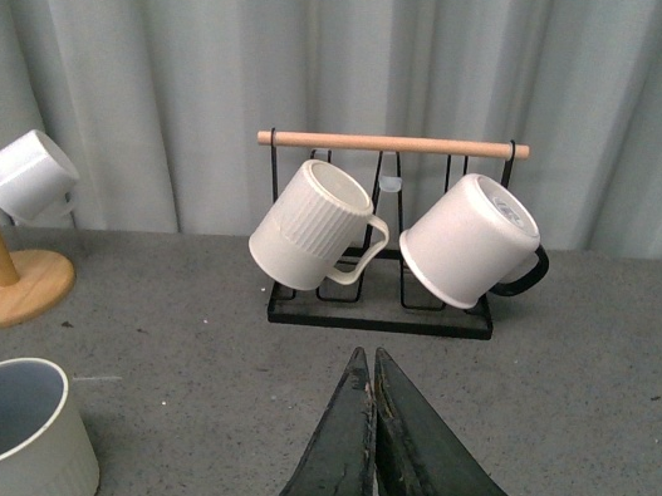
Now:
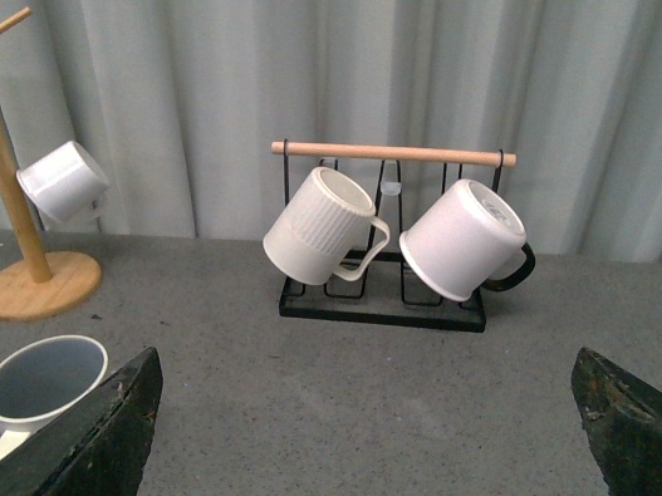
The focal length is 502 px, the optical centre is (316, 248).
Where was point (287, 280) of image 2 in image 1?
[275, 283]
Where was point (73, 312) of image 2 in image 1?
[42, 318]
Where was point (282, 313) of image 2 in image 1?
[270, 319]
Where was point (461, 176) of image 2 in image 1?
[467, 168]
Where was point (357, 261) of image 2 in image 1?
[353, 260]
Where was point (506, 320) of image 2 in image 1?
[514, 326]
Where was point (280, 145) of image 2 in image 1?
[267, 134]
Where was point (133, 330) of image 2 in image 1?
[107, 340]
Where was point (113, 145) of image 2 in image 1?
[85, 133]
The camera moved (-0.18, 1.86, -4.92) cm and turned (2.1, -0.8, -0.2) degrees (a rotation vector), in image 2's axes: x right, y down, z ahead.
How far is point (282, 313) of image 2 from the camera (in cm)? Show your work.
Same point in image 1: (270, 319)
Lens distortion: small
With the camera's turn undone = (270, 319) rotated by (-2.1, 0.8, 0.2) degrees = (277, 338)
Disparity in y = 338 − 313 = 25 px
Pixels from centre = 338 − 248 = 90 px
Depth = (focal length × move down − pixels from centre × move ahead) ÷ disparity = (502 × 1.86 − 90 × (-4.92)) ÷ 25 = (933.72 − (-442.8)) ÷ 25 = 1376.52 ÷ 25 = 55.1 cm
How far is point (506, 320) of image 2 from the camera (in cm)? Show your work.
Same point in image 1: (514, 326)
Lens distortion: small
With the camera's turn undone = (514, 326) rotated by (-2.1, 0.8, 0.2) degrees = (523, 346)
Disparity in y = 346 − 320 = 26 px
Pixels from centre = 346 − 248 = 98 px
Depth = (focal length × move down − pixels from centre × move ahead) ÷ disparity = (502 × 1.86 − 98 × (-4.92)) ÷ 26 = (933.72 − (-482.16)) ÷ 26 = 1415.88 ÷ 26 = 54.5 cm
